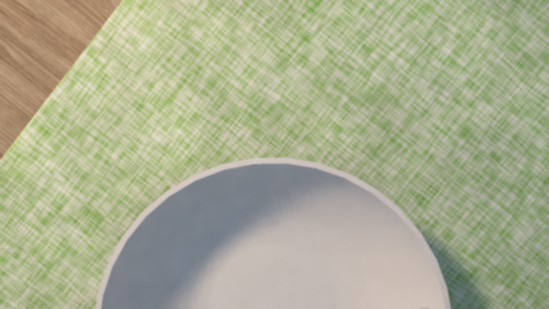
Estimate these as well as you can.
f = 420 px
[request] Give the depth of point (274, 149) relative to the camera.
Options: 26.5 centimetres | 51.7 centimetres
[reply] 26.5 centimetres
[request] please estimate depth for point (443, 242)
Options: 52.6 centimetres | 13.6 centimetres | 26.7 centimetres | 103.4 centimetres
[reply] 26.7 centimetres
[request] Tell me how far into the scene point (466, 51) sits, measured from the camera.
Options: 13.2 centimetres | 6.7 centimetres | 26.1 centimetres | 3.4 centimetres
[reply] 26.1 centimetres
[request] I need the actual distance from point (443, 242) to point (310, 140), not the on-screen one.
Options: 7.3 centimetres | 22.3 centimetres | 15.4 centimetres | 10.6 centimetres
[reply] 10.6 centimetres
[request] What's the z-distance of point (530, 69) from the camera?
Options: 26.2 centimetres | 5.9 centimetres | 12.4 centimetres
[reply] 26.2 centimetres
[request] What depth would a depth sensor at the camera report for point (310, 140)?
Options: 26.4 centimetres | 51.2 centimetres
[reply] 26.4 centimetres
